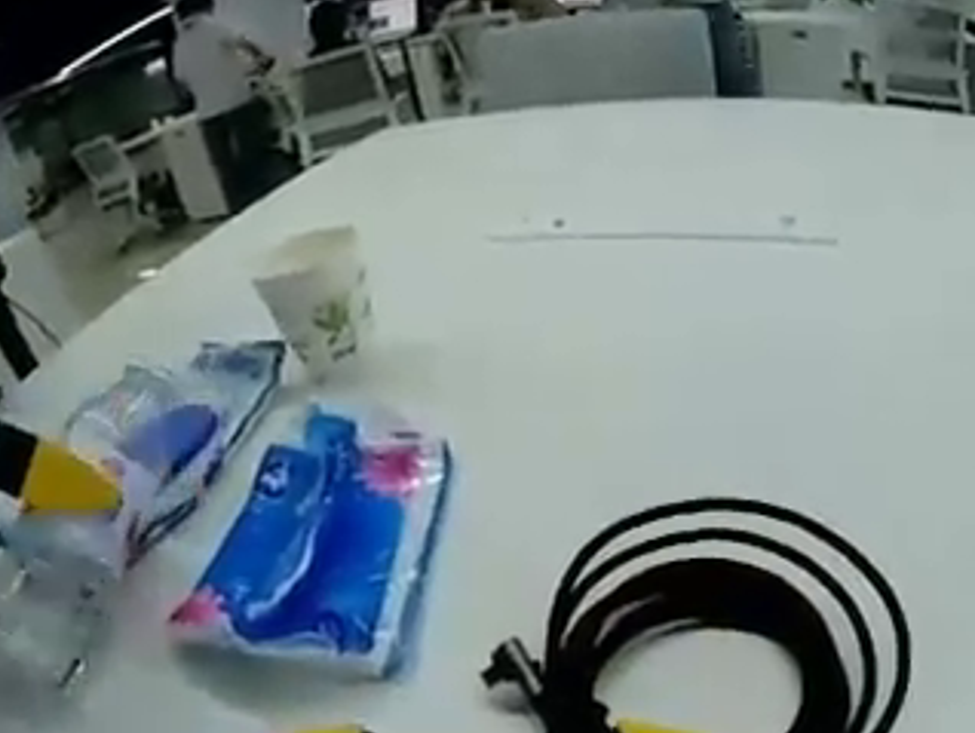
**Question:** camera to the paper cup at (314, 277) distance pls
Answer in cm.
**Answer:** 36.1

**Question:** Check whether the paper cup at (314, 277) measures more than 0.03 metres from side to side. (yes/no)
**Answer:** Yes.

